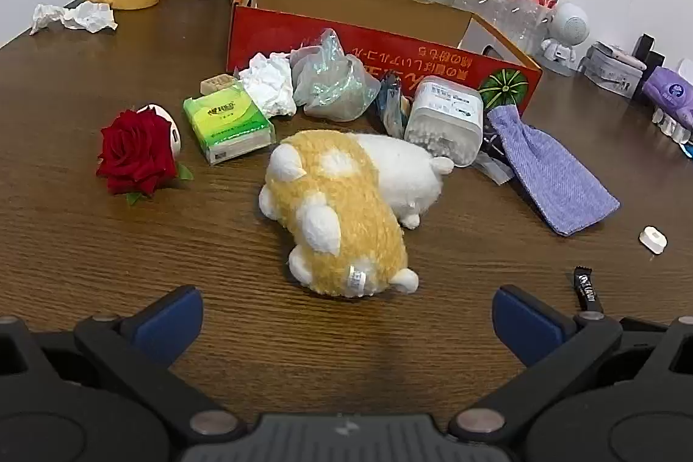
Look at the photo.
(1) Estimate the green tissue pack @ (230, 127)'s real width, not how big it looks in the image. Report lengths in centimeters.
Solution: My estimate is 5.0 centimeters.
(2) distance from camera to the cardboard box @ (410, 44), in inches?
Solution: 16.8 inches or so.
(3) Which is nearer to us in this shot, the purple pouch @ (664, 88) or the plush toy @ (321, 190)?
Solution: Looks like the plush toy.
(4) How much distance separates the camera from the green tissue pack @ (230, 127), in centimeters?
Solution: Maybe 31.1 centimeters.
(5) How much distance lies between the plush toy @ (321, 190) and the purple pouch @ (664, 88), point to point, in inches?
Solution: approx 30.0 inches
